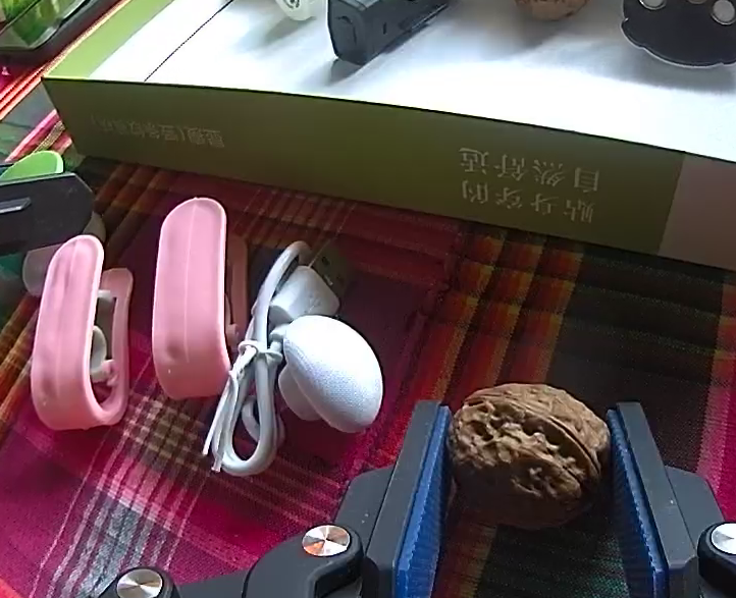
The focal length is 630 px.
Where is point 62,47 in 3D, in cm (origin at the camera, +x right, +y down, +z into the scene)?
(-17.1, -12.6, 28.9)

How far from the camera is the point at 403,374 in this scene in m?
0.141

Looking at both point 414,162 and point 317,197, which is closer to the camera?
point 414,162

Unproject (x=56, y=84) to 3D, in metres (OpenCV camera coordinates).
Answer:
(-0.111, -0.069, 0.187)

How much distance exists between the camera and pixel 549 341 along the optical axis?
5.44 inches

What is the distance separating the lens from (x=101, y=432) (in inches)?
5.82

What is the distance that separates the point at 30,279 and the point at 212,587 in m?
0.131

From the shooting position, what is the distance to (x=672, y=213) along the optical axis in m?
0.129

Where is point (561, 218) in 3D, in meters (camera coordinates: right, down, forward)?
(0.047, -0.020, 0.146)

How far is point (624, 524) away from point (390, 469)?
39 mm

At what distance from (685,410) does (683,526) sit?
5.3 cm

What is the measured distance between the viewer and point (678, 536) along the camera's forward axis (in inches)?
2.87

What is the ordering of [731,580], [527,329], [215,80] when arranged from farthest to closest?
[215,80]
[527,329]
[731,580]

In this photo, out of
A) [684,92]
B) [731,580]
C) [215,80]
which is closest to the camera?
[731,580]

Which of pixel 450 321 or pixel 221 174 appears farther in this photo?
pixel 221 174

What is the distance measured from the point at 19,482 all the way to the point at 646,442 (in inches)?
5.93

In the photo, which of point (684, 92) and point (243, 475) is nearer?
point (243, 475)

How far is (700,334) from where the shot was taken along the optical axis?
0.130 m

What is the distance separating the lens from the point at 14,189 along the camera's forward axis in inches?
5.74

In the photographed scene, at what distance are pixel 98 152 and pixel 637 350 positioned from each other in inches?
7.42

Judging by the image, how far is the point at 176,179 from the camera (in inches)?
7.76

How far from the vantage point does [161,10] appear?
23.1 centimetres

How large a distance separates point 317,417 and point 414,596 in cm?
5.0
